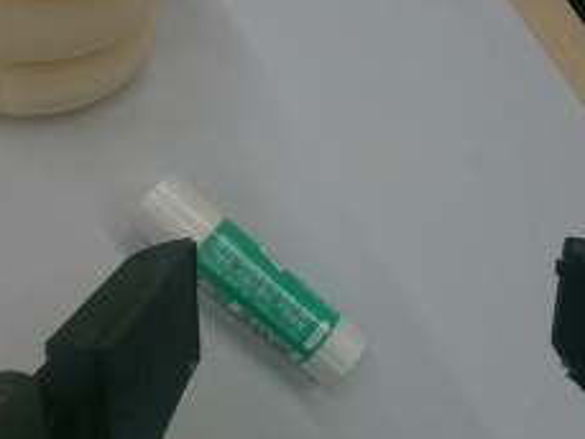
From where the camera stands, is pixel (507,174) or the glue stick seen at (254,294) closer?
glue stick seen at (254,294)
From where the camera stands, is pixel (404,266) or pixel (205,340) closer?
pixel (205,340)
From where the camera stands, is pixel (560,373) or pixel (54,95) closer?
pixel (54,95)
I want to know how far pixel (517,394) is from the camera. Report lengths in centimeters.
24.7
